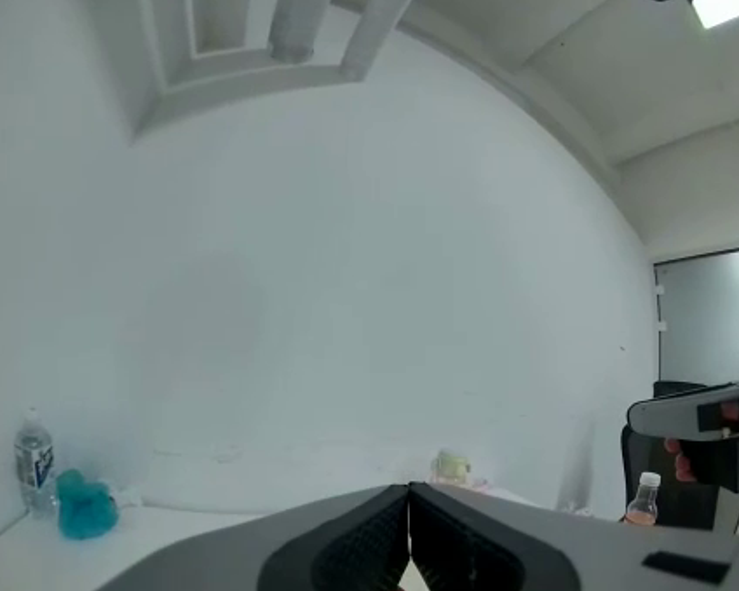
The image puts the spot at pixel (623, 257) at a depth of 1.362 m.
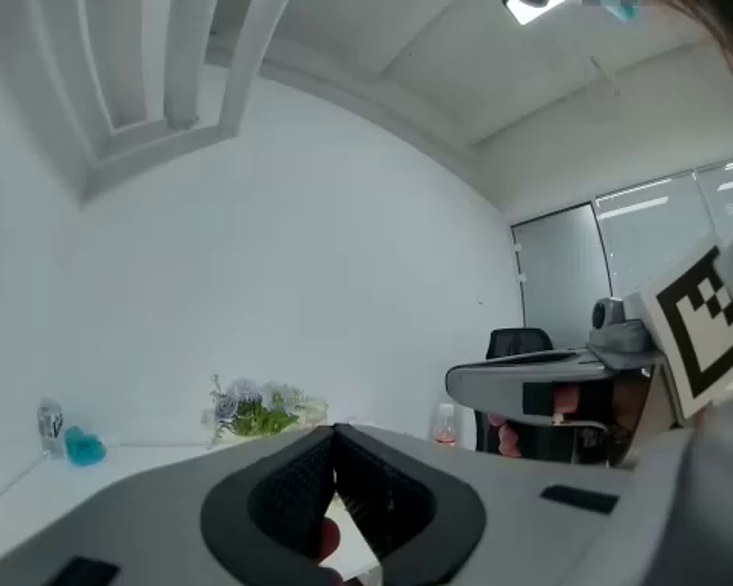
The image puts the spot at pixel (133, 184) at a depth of 0.551 m.
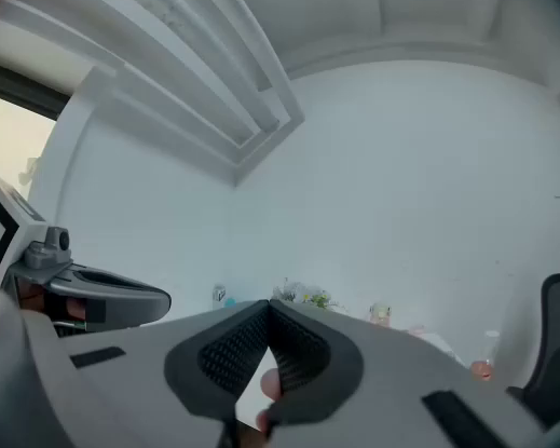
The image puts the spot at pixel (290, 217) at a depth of 0.924 m.
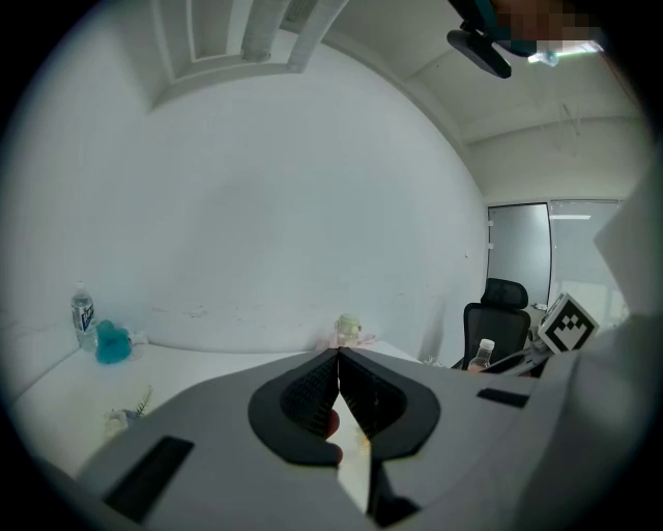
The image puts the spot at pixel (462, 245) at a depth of 1.206 m.
